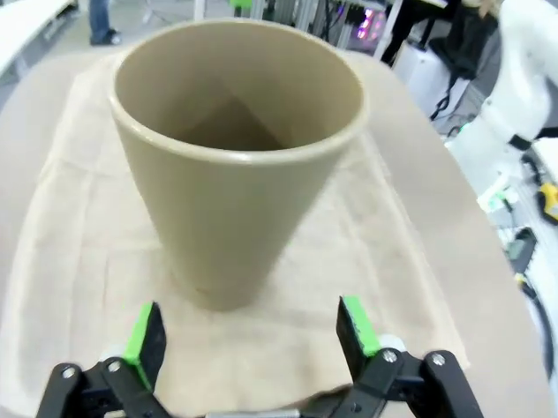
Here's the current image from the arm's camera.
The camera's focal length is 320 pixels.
Seen from the camera, the brown cup at (237, 167) lies at a depth of 7.5 centimeters.
Seen from the camera, the beige mat at (78, 227) lies at a depth of 22.3 centimeters.
Seen from the camera, the surface at (184, 204) lies at a depth of 9.3 centimeters.
Seen from the camera, the table at (465, 254) lies at a depth of 28.8 centimeters.
Seen from the camera, the surface at (61, 227) lies at a depth of 21.8 centimeters.
Seen from the camera, the surface at (165, 19) lies at a depth of 240.1 centimeters.
Of the surface at (300, 359) and the surface at (379, 18), the more distant from the viewpoint is the surface at (379, 18).
